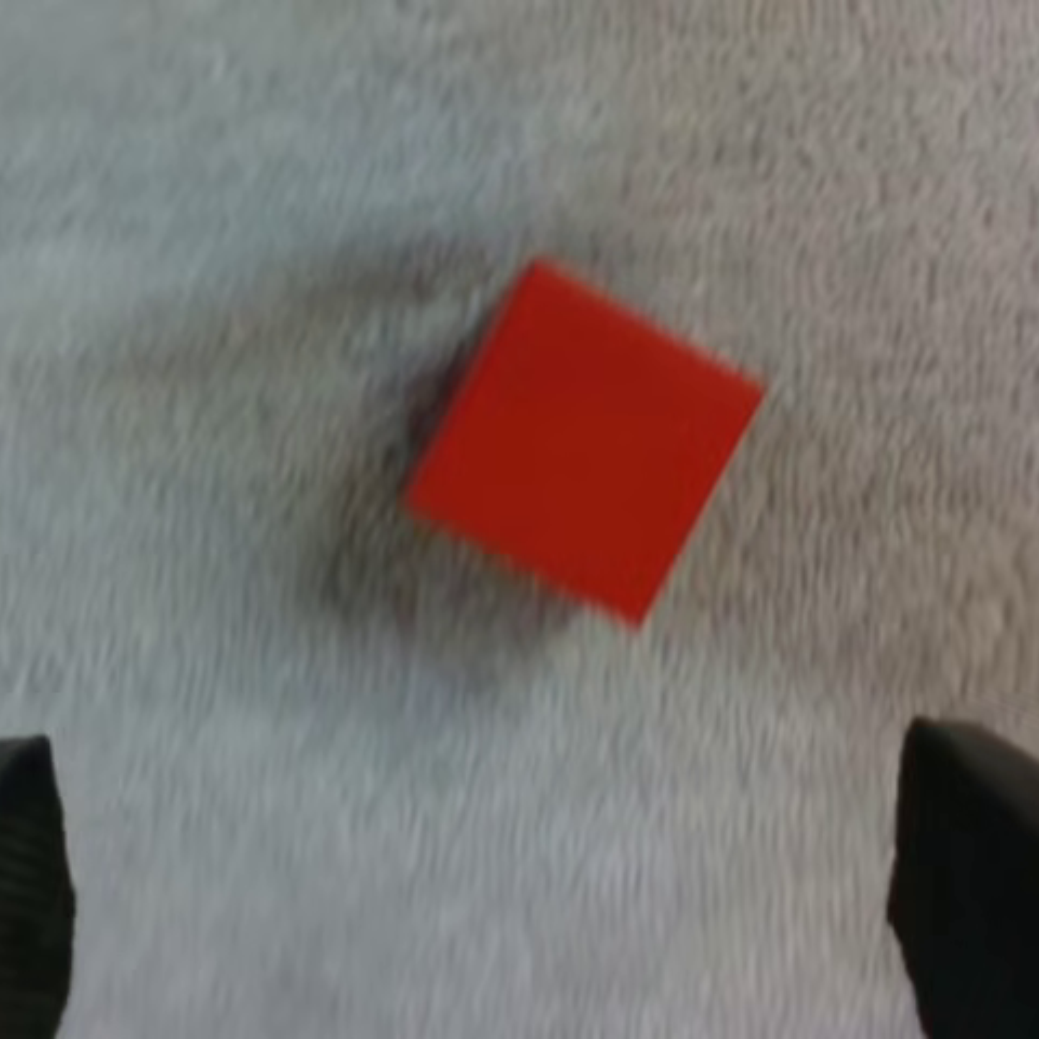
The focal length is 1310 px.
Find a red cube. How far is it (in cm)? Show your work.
Position in the image: (581, 438)
Endpoints: (513, 565), (646, 320)
Size in pixels = sqrt((646 - 513)^2 + (565 - 320)^2) = 279 px
Physical size: about 4.1 cm
Depth = focal length * physical size / size in pixels = 1310 * 4.1 / 279 = 19.3 cm
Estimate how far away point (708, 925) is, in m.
0.23
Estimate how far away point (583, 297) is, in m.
0.19
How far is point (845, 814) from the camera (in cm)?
23.4
